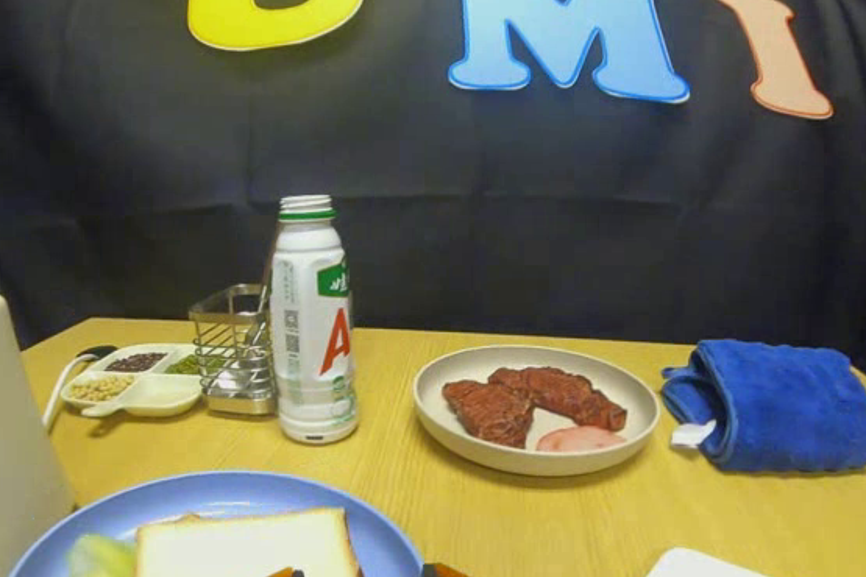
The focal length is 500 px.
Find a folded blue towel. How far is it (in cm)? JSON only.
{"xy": [774, 404], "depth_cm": 27.7}
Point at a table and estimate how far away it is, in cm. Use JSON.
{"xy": [754, 524], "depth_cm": 23.7}
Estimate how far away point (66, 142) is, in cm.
61.8
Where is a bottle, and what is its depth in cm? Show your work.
Position in the image: (312, 322)
Edge pixels: (268, 322), (349, 318)
Span in pixels = sqrt((349 - 268)^2 + (322 - 318)^2) = 81 px
True span: about 5.6 cm
Distance = focal length * true span / span in pixels = 500 * 5.6 / 81 = 34.6 cm
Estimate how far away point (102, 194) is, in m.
0.650
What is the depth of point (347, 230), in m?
0.645
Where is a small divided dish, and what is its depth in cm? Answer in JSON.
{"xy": [131, 385], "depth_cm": 42.2}
